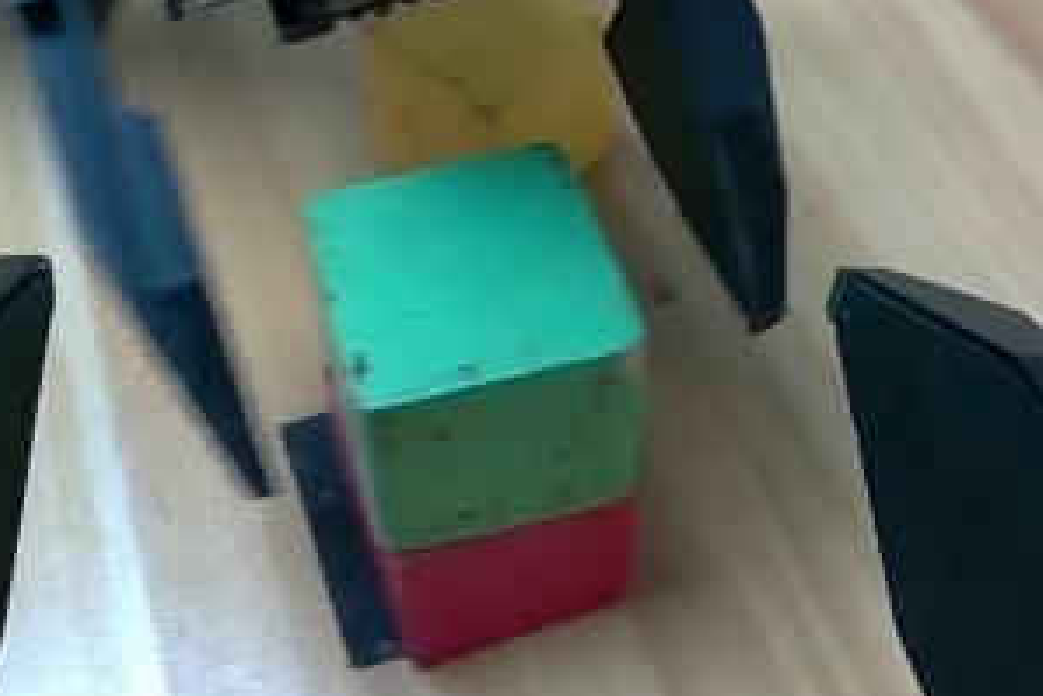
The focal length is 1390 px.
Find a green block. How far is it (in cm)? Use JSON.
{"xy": [470, 316], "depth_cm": 19.3}
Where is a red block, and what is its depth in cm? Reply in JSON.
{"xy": [509, 571], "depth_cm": 21.9}
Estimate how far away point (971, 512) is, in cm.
10.4
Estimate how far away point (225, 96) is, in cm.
33.4
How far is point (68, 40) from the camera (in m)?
0.203
